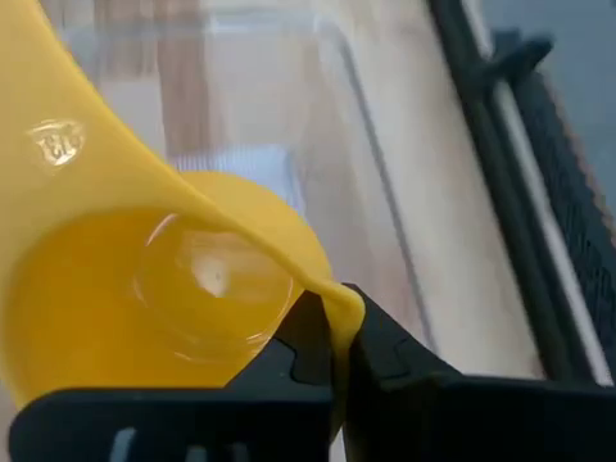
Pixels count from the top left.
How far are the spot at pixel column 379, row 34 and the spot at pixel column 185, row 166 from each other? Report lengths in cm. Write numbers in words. Nineteen centimetres
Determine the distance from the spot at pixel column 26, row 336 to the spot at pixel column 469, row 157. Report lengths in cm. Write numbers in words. Thirty-one centimetres
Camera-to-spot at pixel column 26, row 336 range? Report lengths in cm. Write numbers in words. Nine centimetres
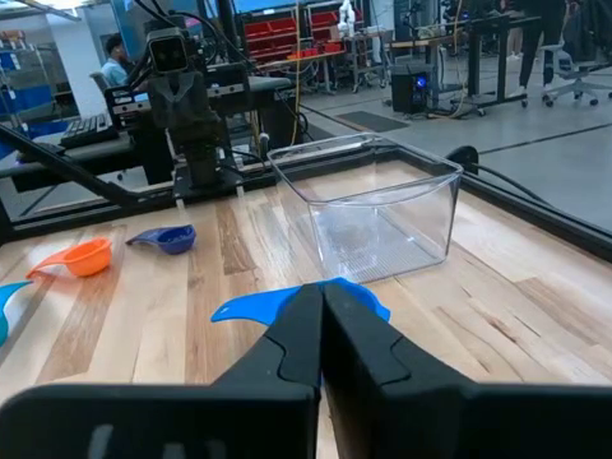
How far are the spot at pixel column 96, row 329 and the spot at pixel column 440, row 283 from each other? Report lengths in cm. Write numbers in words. Thirty-five centimetres
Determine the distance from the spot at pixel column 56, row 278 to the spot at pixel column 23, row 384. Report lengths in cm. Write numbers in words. Twenty-one centimetres
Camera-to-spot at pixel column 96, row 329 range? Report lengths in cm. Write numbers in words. Forty-one centimetres
